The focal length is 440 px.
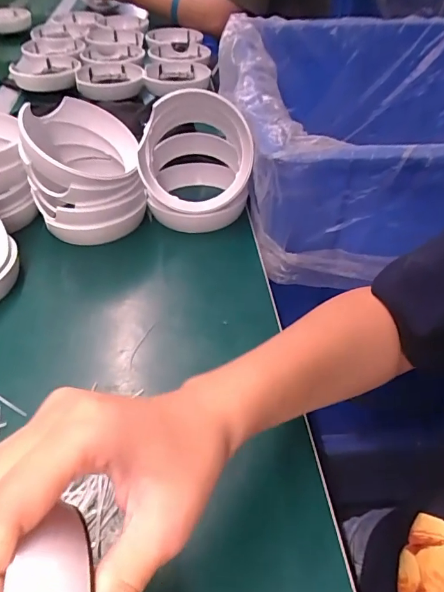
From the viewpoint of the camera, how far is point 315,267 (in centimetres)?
43.8

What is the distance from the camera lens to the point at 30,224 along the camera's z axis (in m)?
0.476

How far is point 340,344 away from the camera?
272 mm

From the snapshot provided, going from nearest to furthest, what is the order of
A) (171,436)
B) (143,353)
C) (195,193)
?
(171,436) < (143,353) < (195,193)

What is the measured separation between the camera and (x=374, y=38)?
0.717 metres

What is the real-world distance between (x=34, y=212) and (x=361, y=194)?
0.337 m

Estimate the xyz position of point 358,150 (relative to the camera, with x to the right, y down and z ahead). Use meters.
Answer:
(0.120, -0.127, 0.384)

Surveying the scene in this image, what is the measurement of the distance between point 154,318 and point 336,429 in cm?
17.7

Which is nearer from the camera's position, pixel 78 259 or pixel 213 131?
pixel 78 259

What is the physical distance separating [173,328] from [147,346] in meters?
0.030

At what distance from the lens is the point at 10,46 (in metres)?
1.113

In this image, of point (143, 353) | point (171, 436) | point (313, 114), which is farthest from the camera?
point (313, 114)

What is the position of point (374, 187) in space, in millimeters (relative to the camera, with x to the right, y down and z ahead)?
(141, -100, 406)

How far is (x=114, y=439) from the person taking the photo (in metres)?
0.153

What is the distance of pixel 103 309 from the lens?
40.2cm

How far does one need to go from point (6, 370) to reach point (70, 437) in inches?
9.31

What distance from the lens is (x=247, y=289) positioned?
0.437 metres

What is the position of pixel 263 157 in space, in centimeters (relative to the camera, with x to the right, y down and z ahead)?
(3.6, -12.2, 38.5)

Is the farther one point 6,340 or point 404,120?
point 404,120

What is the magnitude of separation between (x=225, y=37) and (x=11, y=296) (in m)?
0.468

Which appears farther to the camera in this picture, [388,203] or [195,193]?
[195,193]

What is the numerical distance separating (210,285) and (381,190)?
0.601ft

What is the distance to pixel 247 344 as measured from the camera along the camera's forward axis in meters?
0.378
